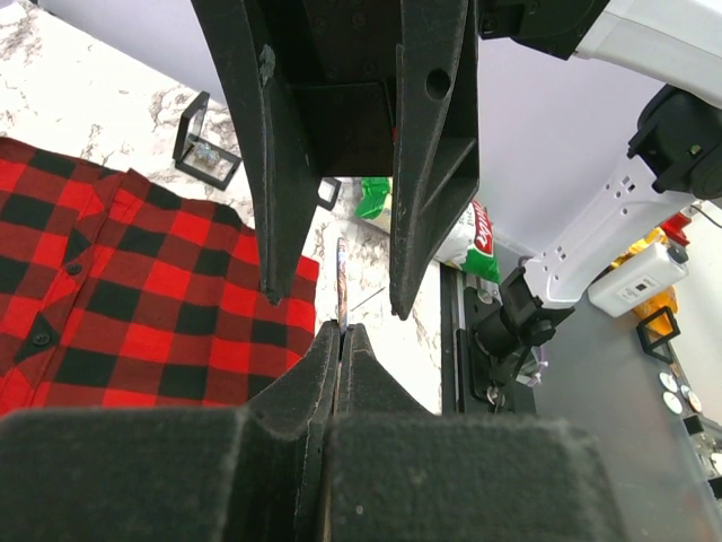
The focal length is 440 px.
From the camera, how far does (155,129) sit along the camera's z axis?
1.923 ft

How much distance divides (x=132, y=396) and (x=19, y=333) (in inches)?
4.16

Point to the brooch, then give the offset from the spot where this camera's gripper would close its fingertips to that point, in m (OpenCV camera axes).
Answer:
[341,277], offset (-0.001, -0.018, 0.000)

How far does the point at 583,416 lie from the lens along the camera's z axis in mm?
675

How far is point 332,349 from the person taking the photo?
11.5cm

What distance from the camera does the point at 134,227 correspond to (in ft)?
1.572

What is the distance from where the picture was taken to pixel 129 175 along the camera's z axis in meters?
0.499

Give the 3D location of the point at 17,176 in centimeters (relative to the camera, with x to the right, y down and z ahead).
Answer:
(-35.3, -10.2, 44.5)

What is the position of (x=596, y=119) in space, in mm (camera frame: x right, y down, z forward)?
(376, -255, 709)

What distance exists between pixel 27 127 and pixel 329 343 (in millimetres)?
555

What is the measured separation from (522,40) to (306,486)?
0.253 metres

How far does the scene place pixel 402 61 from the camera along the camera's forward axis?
14.2cm

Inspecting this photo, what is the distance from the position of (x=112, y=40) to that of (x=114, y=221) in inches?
15.41

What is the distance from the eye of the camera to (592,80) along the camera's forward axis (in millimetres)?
667

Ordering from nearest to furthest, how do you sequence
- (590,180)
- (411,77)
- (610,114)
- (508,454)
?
(508,454) < (411,77) < (610,114) < (590,180)

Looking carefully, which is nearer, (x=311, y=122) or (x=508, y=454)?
(x=508, y=454)

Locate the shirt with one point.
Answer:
(113,282)

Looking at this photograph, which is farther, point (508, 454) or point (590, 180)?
point (590, 180)

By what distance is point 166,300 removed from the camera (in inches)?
17.57
